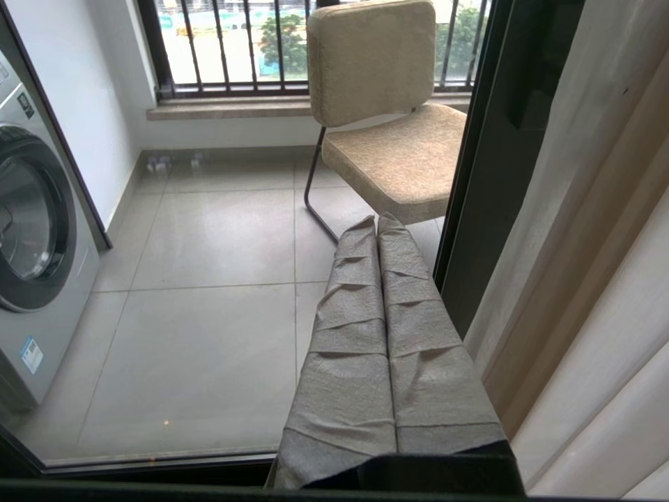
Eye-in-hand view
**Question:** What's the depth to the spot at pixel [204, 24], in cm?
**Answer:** It's about 189.2 cm away.

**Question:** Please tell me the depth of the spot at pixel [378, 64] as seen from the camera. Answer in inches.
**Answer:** About 63.7 in from the camera.

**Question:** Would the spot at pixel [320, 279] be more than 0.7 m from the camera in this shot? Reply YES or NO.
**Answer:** YES.

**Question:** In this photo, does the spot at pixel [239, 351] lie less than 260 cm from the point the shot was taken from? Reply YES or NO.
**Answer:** YES.

